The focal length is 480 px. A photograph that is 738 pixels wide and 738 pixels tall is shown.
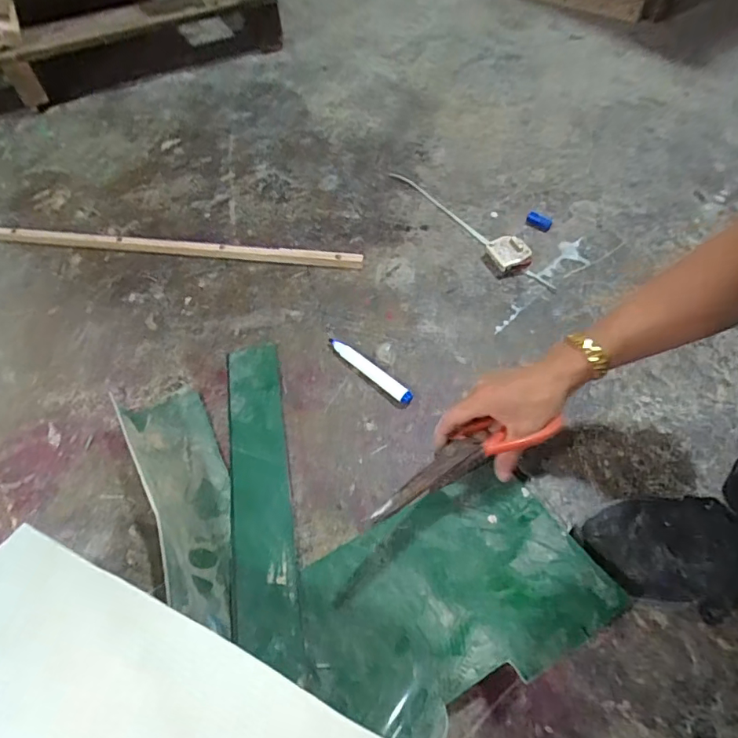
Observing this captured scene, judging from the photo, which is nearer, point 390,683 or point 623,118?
point 390,683

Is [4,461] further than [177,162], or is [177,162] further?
[177,162]

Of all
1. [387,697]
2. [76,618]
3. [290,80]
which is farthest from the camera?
[290,80]

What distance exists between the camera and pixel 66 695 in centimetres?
33.2

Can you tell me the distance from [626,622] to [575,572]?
3.43 inches

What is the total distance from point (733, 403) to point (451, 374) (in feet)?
1.098

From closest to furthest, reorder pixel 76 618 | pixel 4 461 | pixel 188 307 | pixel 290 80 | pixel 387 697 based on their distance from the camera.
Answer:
pixel 76 618 → pixel 387 697 → pixel 4 461 → pixel 188 307 → pixel 290 80

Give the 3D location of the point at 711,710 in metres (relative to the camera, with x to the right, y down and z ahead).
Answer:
(0.297, 0.296, 0.418)

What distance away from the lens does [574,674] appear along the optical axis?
43.1 cm

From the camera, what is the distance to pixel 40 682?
33.6 centimetres

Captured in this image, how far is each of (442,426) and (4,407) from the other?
0.530 metres

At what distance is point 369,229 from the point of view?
74.1cm

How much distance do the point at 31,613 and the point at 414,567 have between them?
32.0 centimetres

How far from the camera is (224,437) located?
0.557 meters

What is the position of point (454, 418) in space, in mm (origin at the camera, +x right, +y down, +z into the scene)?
(85, 49, 476)

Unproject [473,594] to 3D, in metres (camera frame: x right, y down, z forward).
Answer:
(0.095, 0.206, 0.438)

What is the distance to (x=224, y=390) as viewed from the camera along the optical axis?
1.943 ft

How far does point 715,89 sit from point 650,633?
0.955 m

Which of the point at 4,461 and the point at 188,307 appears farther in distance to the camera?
the point at 188,307

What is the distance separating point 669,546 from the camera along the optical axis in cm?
44.3

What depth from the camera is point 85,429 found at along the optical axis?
569 mm

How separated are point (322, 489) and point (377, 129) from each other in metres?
0.716

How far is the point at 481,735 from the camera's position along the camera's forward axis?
1.339 feet
